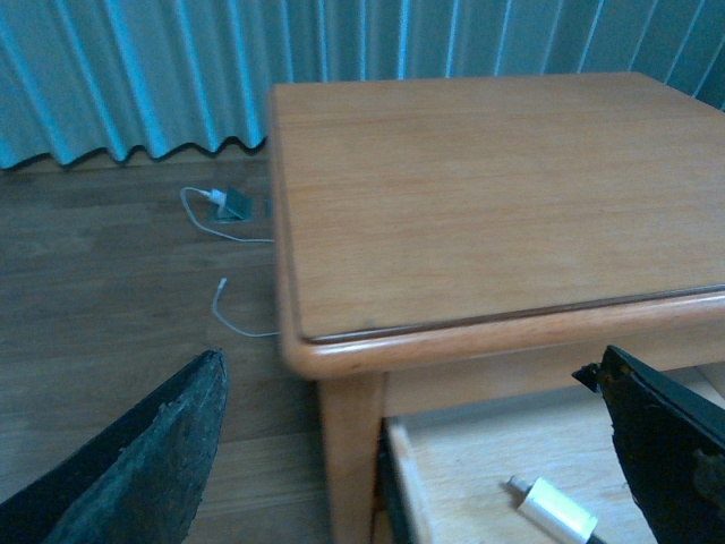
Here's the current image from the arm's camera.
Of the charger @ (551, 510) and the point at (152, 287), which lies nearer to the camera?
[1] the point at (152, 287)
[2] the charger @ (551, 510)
[2]
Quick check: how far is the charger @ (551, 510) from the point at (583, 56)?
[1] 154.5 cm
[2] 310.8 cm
[1]
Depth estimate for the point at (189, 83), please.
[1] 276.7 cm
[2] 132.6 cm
[2]
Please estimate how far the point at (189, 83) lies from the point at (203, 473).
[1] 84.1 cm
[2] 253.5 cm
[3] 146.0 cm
[3]
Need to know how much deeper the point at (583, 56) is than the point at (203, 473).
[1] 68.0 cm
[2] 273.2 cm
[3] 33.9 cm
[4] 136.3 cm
[4]
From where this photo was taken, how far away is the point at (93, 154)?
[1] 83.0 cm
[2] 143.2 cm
[2]
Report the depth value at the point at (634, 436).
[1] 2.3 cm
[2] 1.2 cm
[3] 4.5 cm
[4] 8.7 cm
[4]
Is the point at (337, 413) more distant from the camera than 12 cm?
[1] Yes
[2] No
[1]
